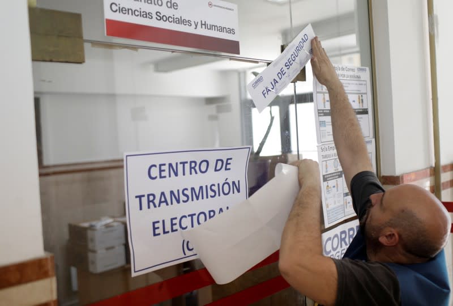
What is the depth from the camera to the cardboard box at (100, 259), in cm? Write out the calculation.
Edge pixels: (69, 261), (125, 258)
Real size across the line of sight ≈ 18.1 cm
Size in pixels = √((125 - 69)² + (261 - 258)²) = 56 px
Focal length ≈ 410 px
Depth = focal length · real size / size in pixels = 410 · 18.1 / 56 = 132.5 cm
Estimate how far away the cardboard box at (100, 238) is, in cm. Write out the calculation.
Edge pixels: (68, 238), (125, 235)
Real size across the line of sight ≈ 18.2 cm
Size in pixels = √((125 - 68)² + (238 - 235)²) = 57 px
Depth = focal length · real size / size in pixels = 410 · 18.2 / 57 = 130.9 cm
